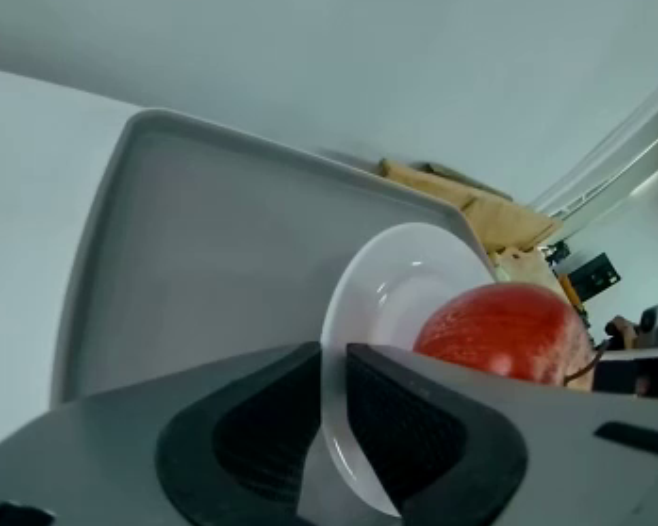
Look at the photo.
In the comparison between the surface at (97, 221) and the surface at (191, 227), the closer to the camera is the surface at (97, 221).
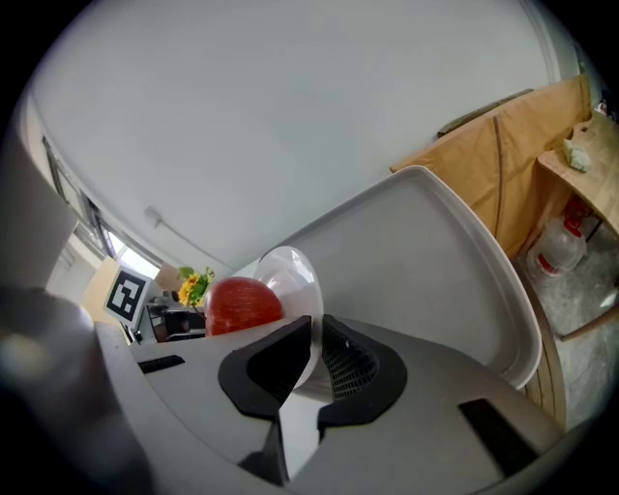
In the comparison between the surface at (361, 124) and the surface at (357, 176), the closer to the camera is the surface at (361, 124).
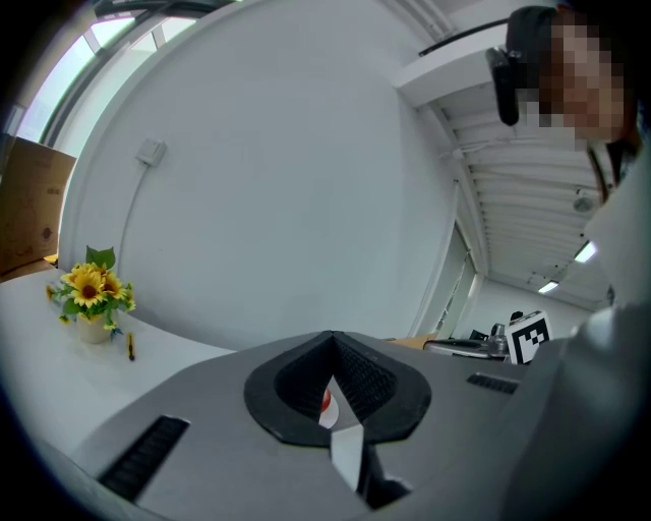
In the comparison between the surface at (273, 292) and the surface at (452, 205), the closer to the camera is the surface at (273, 292).
